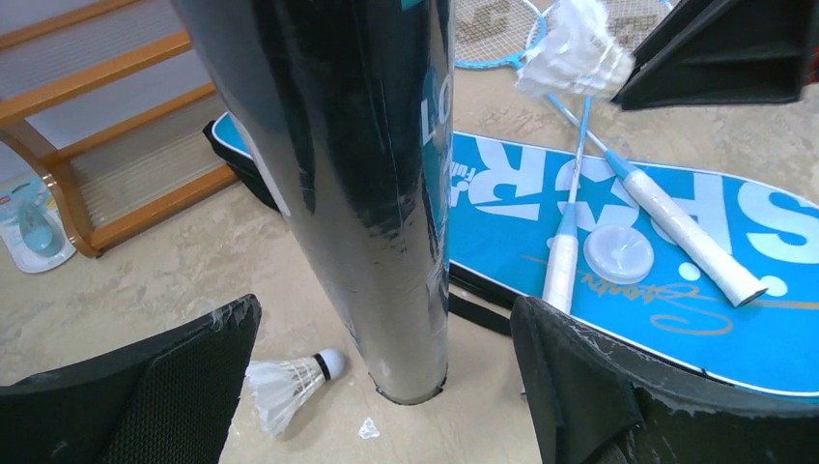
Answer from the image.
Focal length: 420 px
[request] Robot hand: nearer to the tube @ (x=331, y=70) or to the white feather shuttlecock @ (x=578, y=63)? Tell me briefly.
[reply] Looks like the tube.
